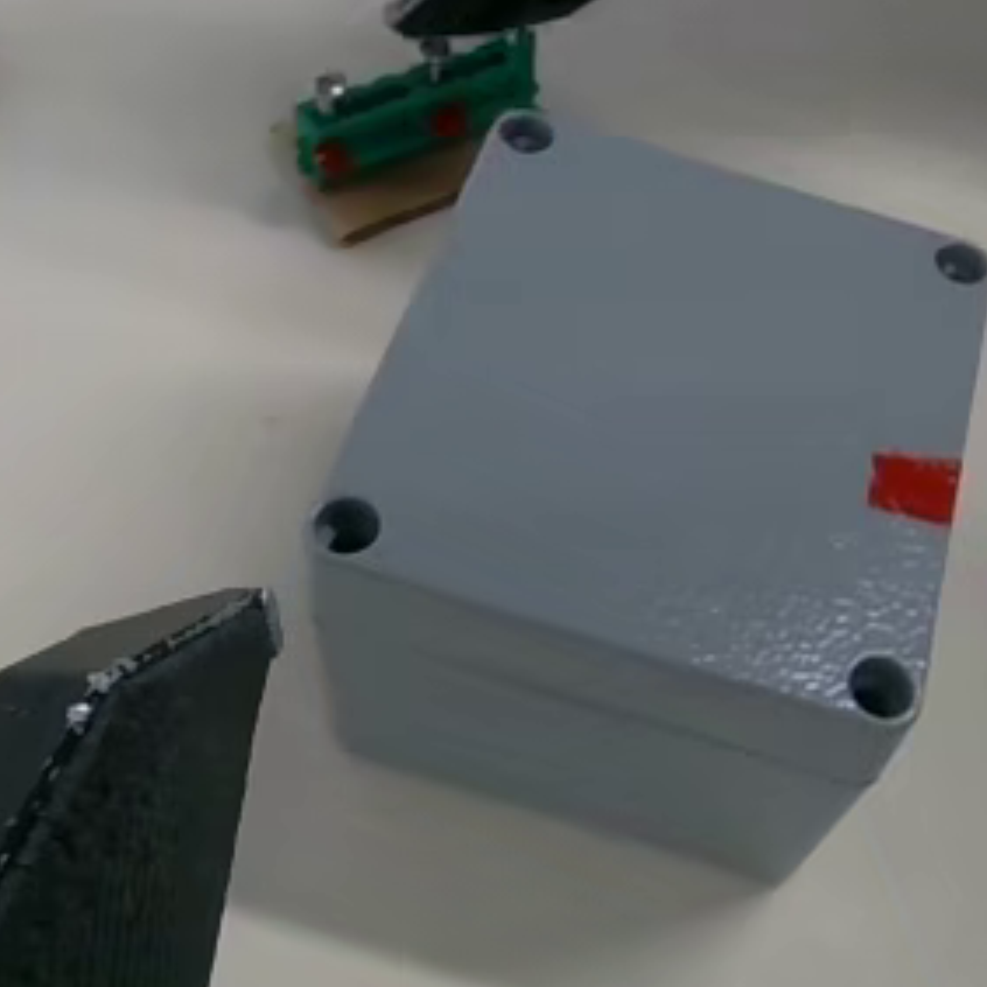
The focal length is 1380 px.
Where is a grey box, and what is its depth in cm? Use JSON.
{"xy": [631, 561], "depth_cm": 15.8}
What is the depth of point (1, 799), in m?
0.065
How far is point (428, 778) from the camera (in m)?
0.197
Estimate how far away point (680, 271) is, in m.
0.182
